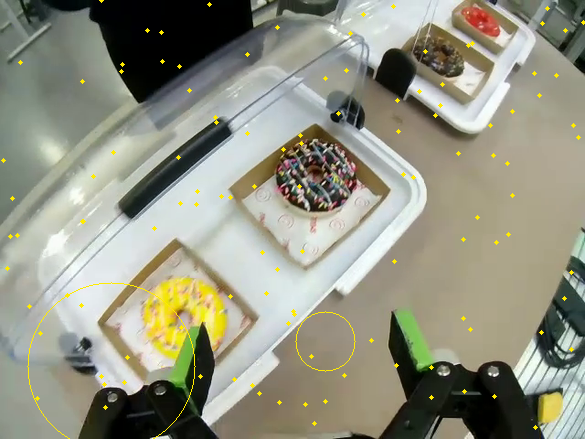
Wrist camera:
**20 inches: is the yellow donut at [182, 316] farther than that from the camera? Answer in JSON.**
{"answer": false}

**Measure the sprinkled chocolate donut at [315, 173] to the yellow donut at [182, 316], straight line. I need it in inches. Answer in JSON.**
{"answer_in": 8.5}

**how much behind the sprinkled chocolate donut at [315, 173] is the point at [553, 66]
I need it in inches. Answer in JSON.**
{"answer_in": 6.1}

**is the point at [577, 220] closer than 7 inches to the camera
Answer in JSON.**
{"answer": false}

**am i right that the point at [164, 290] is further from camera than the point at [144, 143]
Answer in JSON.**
{"answer": true}

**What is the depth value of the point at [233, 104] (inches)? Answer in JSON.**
{"answer_in": 8.9}

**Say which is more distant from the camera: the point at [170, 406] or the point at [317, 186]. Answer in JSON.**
{"answer": "point at [317, 186]"}

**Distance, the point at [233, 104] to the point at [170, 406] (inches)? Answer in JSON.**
{"answer_in": 7.9}

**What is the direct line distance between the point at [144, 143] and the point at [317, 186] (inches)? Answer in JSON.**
{"answer_in": 7.9}

